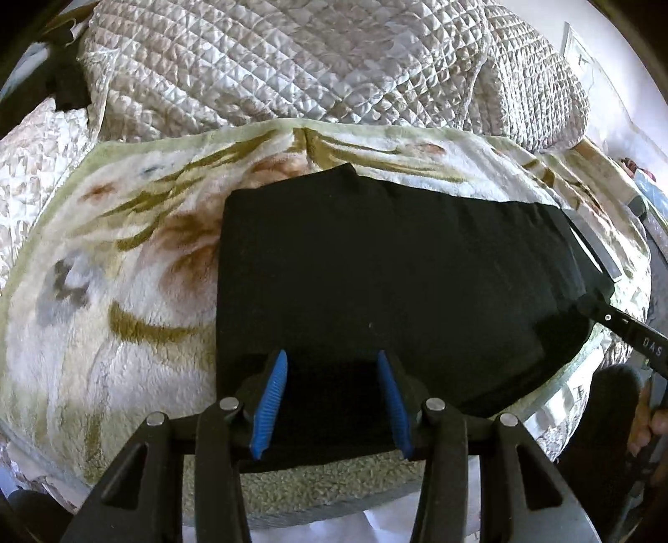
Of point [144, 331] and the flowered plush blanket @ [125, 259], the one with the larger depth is the flowered plush blanket @ [125, 259].
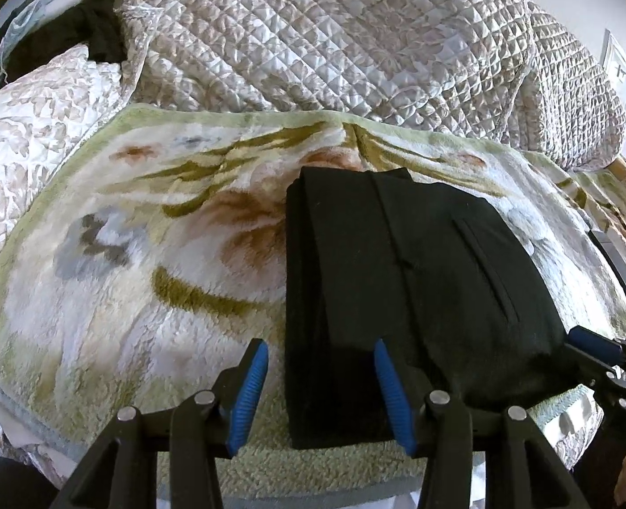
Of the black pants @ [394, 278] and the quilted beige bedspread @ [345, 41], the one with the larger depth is the quilted beige bedspread.
